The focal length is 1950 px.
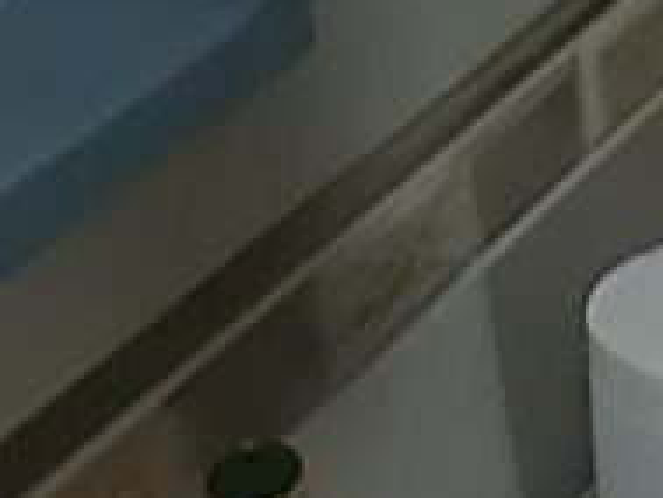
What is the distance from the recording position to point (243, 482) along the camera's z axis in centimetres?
52.8

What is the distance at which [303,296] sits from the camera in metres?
0.625

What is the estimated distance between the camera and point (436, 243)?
697 mm

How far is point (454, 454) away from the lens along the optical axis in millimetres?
765

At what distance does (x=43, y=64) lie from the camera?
0.397 m

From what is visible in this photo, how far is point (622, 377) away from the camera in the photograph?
0.696 m

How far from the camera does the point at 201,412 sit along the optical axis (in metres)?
0.610

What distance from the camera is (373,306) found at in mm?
667

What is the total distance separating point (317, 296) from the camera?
631 mm
